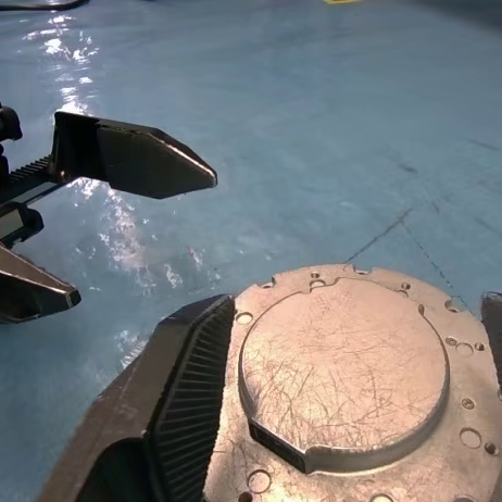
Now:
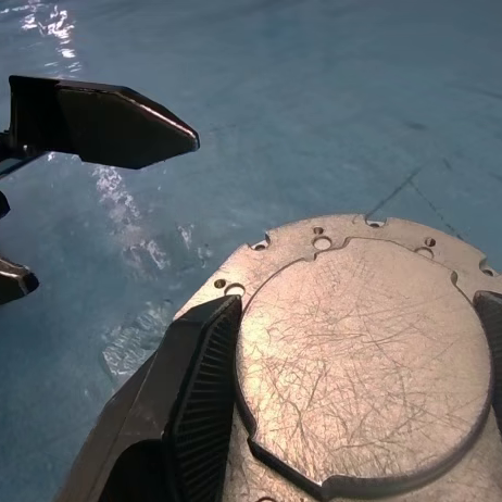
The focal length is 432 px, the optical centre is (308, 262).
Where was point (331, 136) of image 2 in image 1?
[333, 174]
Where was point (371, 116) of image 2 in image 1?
[369, 158]
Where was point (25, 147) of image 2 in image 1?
[62, 173]
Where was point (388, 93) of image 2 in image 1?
[386, 137]
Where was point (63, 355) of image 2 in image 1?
[84, 361]
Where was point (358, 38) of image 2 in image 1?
[361, 82]
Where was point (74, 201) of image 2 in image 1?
[95, 220]
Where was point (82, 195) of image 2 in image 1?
[102, 215]
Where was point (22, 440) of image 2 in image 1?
[47, 434]
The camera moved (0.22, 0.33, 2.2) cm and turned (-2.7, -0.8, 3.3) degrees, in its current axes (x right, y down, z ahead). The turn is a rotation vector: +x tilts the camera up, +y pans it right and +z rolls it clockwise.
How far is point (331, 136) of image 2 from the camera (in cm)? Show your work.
Match in image 1: (333, 174)
Lens distortion: small
Without the rotation = (333, 174) rotated by (2.7, 0.8, -3.3) degrees = (334, 151)
Shift in y = 151 - 136 = 15 px
Pixels from centre = 151 - 262 = -111 px
Depth = (focal length · move down - pixels from centre · move ahead) / shift = (432 · 0.33 - (-111) · 2.2) / 15 = (142.56 - (-244.2)) / 15 = 386.76 / 15 = 25.8 cm
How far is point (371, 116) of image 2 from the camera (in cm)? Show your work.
Match in image 1: (369, 158)
Lens distortion: small
Without the rotation = (369, 158) rotated by (2.7, 0.8, -3.3) degrees = (369, 132)
Shift in y = 132 - 116 = 16 px
Pixels from centre = 132 - 262 = -130 px
Depth = (focal length · move down - pixels from centre · move ahead) / shift = (432 · 0.33 - (-130) · 2.2) / 16 = (142.56 - (-286)) / 16 = 428.56 / 16 = 26.8 cm
